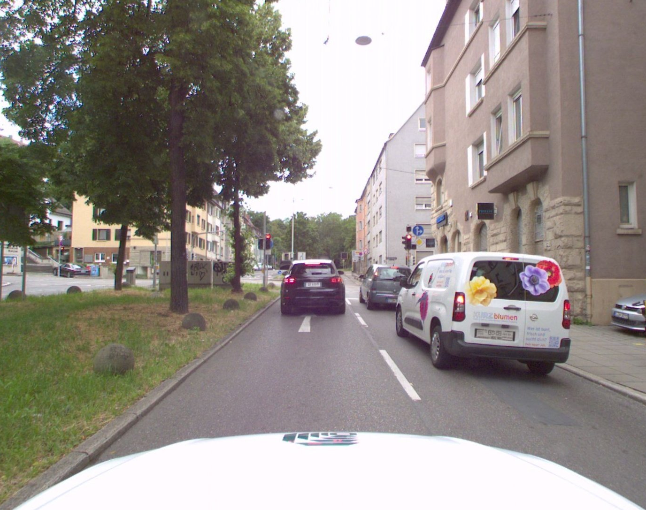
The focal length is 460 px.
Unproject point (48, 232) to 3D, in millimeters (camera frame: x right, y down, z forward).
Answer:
(-7117, -575, 11607)

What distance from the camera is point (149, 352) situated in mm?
6907

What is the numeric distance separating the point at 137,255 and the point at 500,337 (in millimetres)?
55054

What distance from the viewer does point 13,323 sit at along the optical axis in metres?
7.79

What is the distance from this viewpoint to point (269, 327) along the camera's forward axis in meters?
10.8

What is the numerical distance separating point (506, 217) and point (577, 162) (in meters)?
4.13

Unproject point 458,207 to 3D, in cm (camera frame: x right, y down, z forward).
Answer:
(649, -226, 2216)

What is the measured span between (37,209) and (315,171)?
32.7 feet

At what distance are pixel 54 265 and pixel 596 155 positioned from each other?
53384mm

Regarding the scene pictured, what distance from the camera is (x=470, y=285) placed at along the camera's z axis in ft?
21.0

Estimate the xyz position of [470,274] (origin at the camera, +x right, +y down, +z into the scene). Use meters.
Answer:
(2.06, 0.27, 6.45)

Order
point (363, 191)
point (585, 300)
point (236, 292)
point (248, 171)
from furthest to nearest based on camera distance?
point (363, 191) → point (236, 292) → point (248, 171) → point (585, 300)

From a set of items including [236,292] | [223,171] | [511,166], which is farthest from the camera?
[236,292]

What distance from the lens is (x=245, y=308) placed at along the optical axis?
13405 mm

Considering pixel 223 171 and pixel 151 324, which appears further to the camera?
pixel 223 171

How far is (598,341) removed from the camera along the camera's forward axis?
984cm

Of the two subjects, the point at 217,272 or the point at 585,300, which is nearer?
the point at 585,300

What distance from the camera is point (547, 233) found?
13339 millimetres

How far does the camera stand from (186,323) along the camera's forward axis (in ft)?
30.7

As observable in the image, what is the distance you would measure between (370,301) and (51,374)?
1147 centimetres

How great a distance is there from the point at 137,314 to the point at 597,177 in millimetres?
12330

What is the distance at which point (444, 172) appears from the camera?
24.5m
